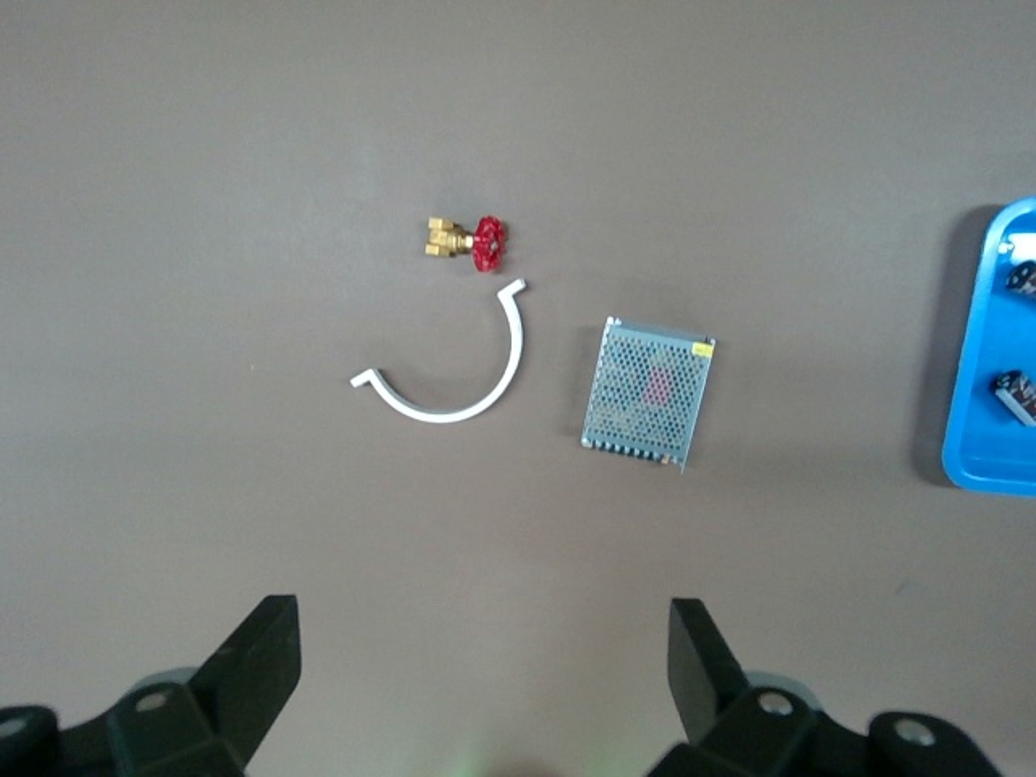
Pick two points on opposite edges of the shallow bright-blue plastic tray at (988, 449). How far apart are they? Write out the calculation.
Actual span ≈ 23.6 cm
Opposite edges: (989, 230), (989, 491)
Apparent span = 491 - 230 = 261 px
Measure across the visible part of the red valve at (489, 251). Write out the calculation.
Actual span ≈ 5.0 cm
Opposite edges: (489, 216), (489, 271)
Apparent span = 271 - 216 = 55 px
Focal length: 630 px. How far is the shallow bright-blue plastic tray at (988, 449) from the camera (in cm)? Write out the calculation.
Distance from the camera = focal length × actual span / apparent span = 630 × 23.6 / 261 = 57.0 cm
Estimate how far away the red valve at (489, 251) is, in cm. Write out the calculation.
Distance from the camera = focal length × actual span / apparent span = 630 × 5.0 / 55 = 57.3 cm
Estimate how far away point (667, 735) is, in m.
0.68
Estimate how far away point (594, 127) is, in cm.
58.5
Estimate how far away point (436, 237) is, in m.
0.59
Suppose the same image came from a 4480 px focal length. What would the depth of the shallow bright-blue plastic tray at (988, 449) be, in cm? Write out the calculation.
Distance from the camera = focal length × actual span / apparent span = 4480 × 23.6 / 261 = 405.1 cm
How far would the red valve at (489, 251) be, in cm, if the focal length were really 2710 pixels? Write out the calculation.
Distance from the camera = focal length × actual span / apparent span = 2710 × 5.0 / 55 = 246.4 cm
